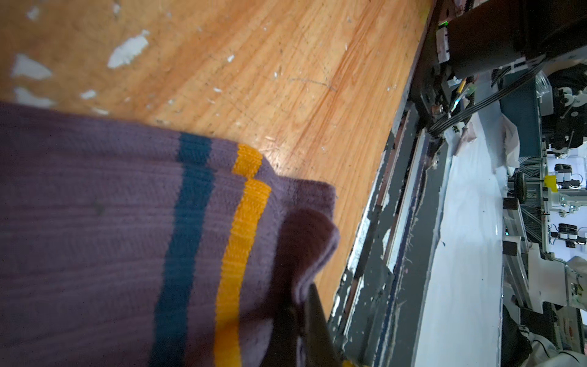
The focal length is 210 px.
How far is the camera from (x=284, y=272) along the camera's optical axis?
92 millimetres

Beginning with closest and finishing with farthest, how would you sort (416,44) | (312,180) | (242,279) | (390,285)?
(242,279) → (312,180) → (390,285) → (416,44)

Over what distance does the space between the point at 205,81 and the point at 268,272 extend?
0.255 ft

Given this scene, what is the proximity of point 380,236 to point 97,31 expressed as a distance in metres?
0.179

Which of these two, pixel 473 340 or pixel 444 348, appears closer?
pixel 444 348

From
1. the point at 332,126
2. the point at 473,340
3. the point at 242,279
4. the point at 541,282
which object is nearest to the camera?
the point at 242,279

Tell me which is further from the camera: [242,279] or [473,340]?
[473,340]

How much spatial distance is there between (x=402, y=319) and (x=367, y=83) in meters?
0.176

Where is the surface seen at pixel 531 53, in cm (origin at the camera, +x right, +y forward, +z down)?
(21.0, 18.4, -10.3)

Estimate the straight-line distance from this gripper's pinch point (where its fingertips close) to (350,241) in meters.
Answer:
0.052

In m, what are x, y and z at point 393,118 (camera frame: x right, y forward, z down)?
(0.079, 0.171, -0.045)

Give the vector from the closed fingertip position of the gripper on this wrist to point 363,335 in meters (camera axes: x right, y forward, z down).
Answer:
(0.046, 0.047, 0.051)

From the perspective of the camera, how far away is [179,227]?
0.068m

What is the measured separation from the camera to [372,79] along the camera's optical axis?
155 mm

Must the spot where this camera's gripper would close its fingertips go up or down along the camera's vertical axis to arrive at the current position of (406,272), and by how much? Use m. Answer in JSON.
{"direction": "down", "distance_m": 0.025}

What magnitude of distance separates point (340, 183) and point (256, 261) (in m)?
0.067

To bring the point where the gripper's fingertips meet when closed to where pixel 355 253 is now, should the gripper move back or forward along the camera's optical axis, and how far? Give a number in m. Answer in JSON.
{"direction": "forward", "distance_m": 0.047}

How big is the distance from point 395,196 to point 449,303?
16.2cm

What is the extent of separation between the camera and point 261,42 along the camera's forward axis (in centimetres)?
9.7

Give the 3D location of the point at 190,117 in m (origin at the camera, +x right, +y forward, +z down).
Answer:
(-0.040, 0.077, -0.021)

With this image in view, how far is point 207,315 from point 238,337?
0.053 feet

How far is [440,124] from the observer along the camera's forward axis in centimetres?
22.1

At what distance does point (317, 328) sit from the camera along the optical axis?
0.220ft

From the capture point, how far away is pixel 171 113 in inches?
2.88

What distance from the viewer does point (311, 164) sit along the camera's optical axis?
0.372ft

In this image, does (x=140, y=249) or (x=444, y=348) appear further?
(x=444, y=348)

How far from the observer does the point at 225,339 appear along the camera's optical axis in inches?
3.03
